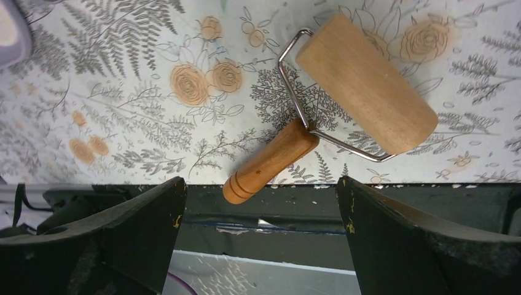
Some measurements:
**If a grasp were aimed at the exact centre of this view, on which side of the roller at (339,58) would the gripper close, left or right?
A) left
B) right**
A

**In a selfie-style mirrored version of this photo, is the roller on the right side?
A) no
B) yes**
A

